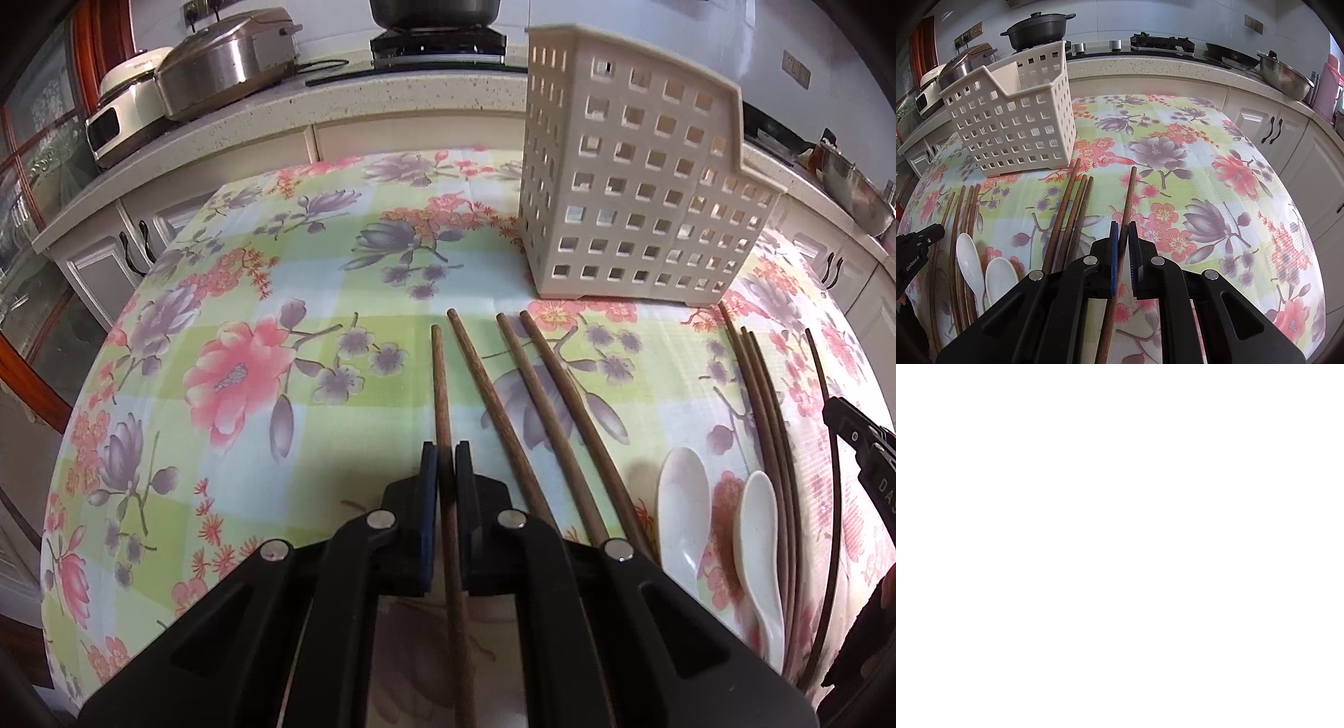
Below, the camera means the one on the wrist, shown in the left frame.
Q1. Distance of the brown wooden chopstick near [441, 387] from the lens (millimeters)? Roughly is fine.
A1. 159 mm.

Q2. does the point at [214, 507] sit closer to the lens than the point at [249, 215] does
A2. Yes.

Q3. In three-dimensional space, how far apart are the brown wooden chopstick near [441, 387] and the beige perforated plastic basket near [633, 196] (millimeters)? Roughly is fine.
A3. 130 mm.

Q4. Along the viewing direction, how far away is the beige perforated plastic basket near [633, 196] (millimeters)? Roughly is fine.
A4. 130 mm.

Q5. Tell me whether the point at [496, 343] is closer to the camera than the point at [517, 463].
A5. No.

